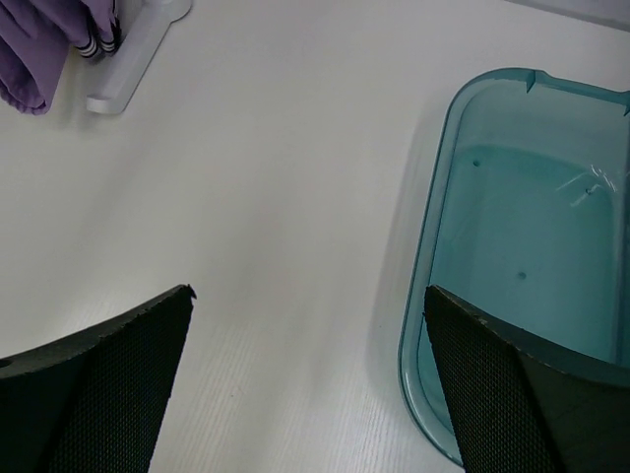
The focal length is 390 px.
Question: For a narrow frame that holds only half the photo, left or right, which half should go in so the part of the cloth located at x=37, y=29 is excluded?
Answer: right

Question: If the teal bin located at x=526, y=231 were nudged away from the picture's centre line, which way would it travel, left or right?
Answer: right

